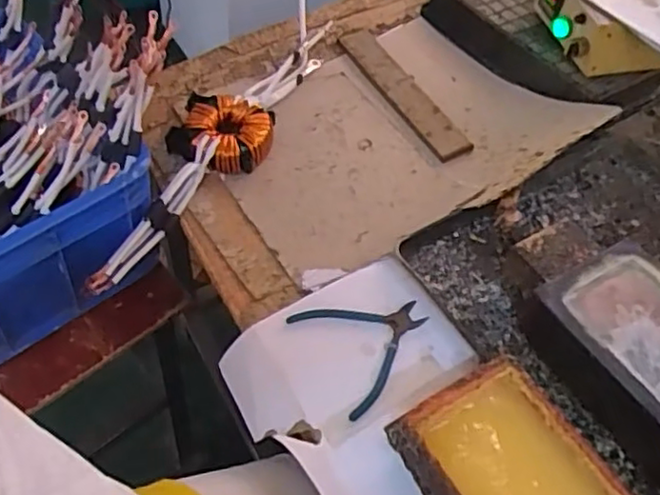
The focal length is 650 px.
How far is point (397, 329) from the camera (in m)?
0.693
